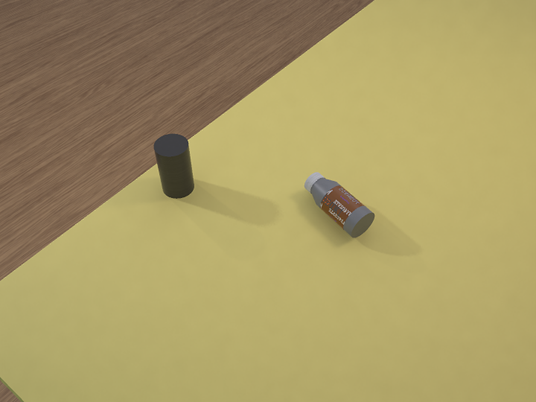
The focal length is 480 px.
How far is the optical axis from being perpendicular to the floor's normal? 48°
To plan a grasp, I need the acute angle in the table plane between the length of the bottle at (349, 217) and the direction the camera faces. 38°
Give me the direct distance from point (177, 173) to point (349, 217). 23.9 centimetres
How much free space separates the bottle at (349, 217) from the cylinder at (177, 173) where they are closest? 16.0 centimetres
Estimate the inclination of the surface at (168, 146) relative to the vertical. 90°
